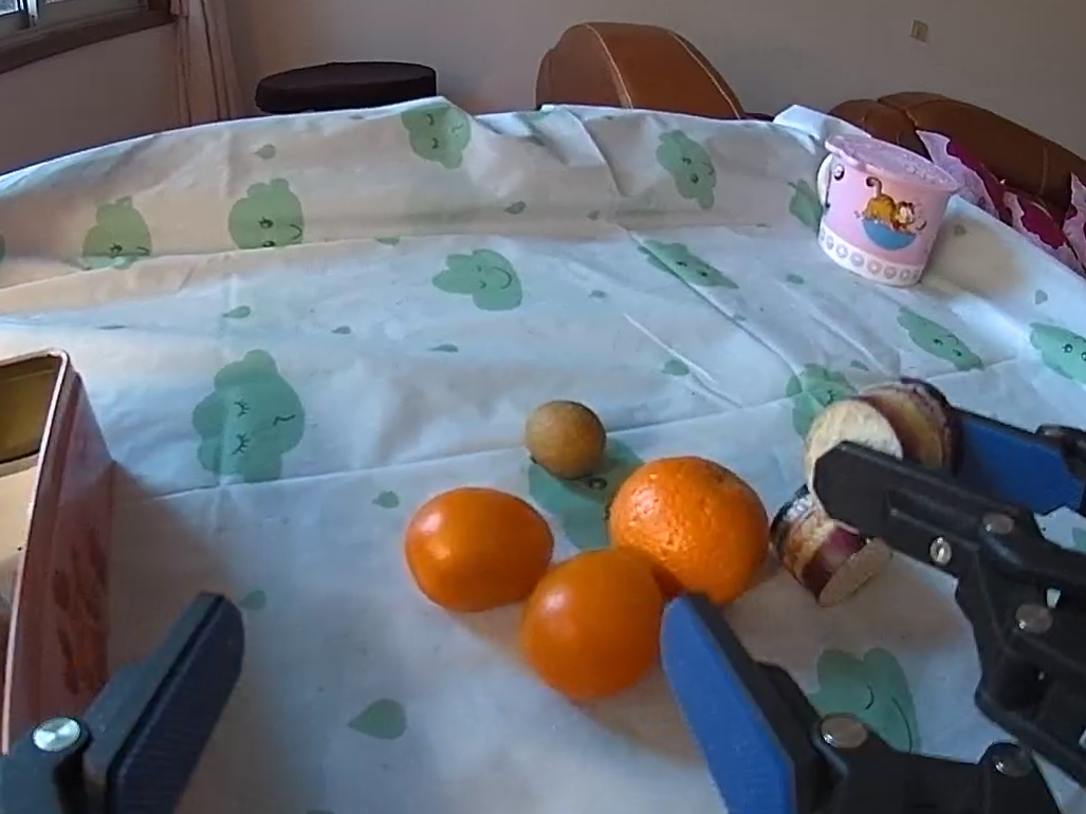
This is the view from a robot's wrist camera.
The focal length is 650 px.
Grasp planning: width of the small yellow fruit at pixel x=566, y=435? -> 0.026 meters.
